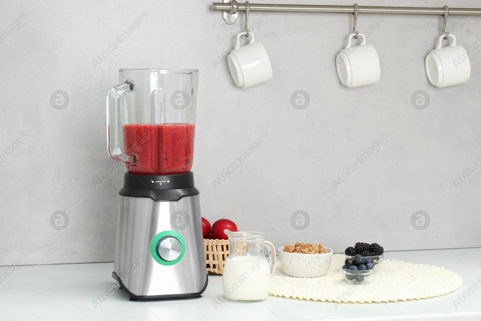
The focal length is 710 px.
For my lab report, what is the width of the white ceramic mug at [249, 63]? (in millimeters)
116 mm
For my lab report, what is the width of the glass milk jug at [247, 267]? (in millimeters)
86 mm
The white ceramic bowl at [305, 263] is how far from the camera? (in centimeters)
137.7 cm
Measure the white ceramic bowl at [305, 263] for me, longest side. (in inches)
3.8 in
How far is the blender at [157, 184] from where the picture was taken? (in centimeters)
122.5 cm
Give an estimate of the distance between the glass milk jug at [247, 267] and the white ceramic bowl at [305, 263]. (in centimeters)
19.0 cm
